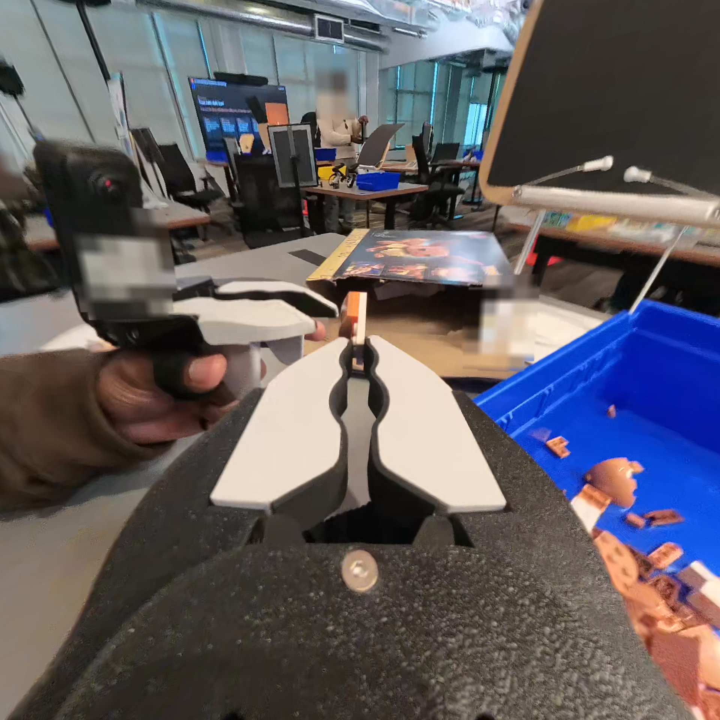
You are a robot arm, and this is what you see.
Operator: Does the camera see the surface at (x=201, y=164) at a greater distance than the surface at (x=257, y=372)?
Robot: Yep.
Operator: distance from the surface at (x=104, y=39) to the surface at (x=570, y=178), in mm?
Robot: ~7484 millimeters.
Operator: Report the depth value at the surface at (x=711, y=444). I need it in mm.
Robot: ~249 millimeters.
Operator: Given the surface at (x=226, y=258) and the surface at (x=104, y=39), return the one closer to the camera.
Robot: The surface at (x=226, y=258).
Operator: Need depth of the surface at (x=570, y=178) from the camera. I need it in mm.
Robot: ~359 millimeters.
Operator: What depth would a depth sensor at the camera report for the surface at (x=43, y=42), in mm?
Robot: ~4305 millimeters.
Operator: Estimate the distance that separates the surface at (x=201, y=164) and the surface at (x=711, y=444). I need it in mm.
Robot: ~5673 millimeters.
